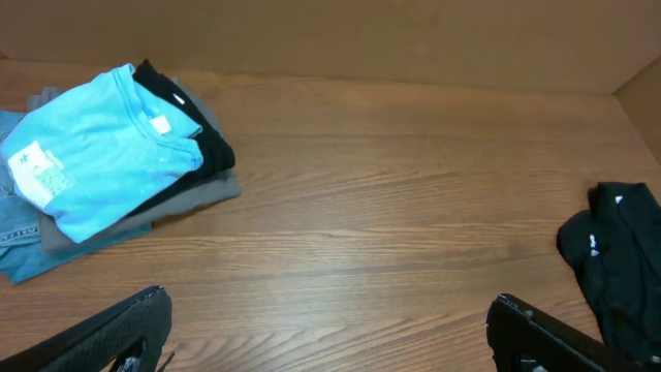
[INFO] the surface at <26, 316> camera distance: 0.460m
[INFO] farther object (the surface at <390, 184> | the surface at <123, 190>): the surface at <390, 184>
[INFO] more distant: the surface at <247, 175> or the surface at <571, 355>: the surface at <247, 175>
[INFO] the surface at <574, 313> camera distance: 0.633m
